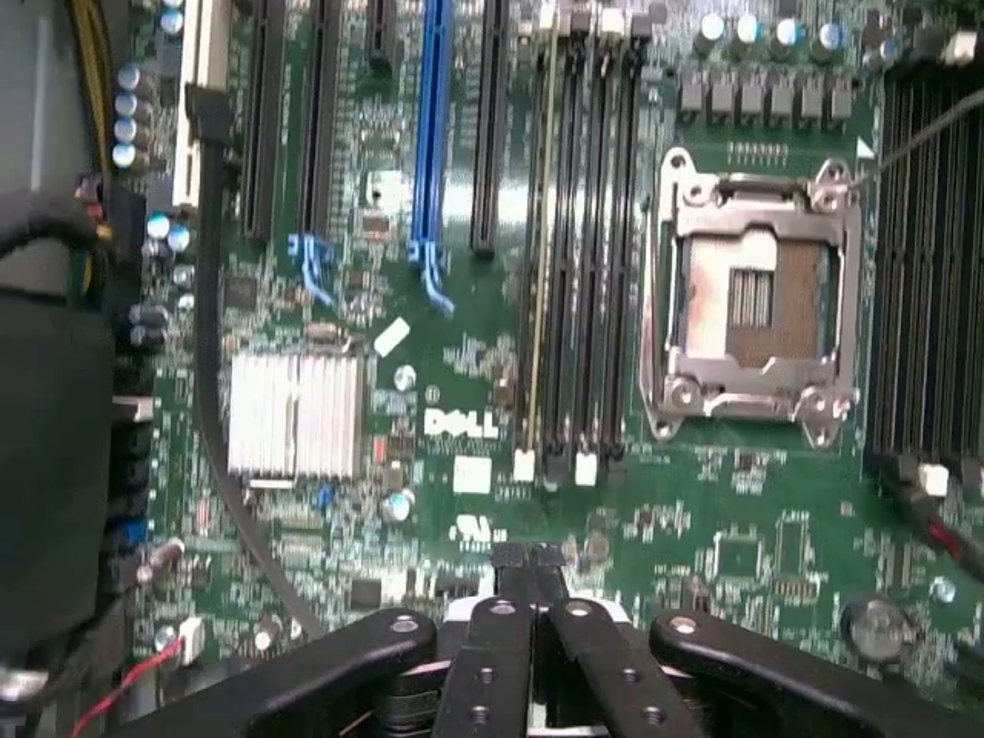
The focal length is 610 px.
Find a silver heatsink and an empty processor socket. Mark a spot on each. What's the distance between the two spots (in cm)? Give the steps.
Silver heatsink: at (294, 411), depth ≈ 21.0 cm
Empty processor socket: at (758, 294), depth ≈ 21.3 cm
Gap across the image ≈ 16.8 cm
Depth gap = 21.3 - 21.0 = 0.3 cm
Distance = √(gap across the image² + depth gap²) = √(16.8² + 0.3²) = 16.8 cm
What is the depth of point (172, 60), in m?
0.213
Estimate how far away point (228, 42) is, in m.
0.216
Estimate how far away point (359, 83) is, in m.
0.218
